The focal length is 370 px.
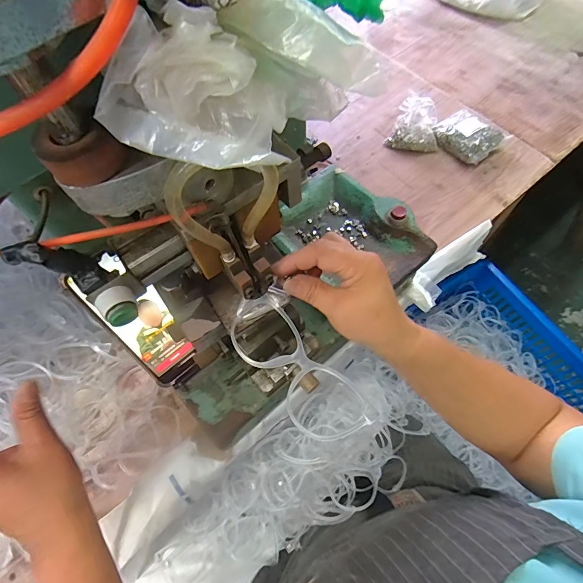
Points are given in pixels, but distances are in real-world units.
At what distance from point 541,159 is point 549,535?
0.577 m

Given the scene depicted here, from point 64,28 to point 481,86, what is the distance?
0.764 metres

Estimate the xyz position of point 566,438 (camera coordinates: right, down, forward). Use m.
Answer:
(0.221, 0.118, 0.297)

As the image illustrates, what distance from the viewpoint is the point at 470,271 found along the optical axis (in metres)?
0.957

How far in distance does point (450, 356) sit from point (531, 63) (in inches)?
27.12

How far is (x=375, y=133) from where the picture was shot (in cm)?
64.5

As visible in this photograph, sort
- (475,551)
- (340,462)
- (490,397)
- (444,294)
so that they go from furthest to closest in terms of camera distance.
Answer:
(444,294) > (340,462) > (490,397) > (475,551)

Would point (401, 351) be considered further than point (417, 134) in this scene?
No

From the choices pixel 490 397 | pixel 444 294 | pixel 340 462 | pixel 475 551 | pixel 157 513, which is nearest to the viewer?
pixel 475 551

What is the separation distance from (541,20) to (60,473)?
108.9 cm

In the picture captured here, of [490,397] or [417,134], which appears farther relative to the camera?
[417,134]

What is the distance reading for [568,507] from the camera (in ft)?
0.836

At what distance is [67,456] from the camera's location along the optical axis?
10.99 inches

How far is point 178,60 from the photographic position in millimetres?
121

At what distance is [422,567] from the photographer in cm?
24.9

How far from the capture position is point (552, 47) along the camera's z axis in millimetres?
723

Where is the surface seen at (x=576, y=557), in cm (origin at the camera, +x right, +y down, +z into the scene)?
(16.2, 15.2, 21.1)

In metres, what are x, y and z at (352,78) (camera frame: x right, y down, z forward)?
(0.023, -0.079, 0.136)

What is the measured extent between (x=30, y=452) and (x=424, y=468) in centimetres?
49.6

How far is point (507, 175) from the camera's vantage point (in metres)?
0.588

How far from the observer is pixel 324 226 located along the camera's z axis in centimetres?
49.5

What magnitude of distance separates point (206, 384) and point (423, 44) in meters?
0.765

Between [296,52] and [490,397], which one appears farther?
[490,397]
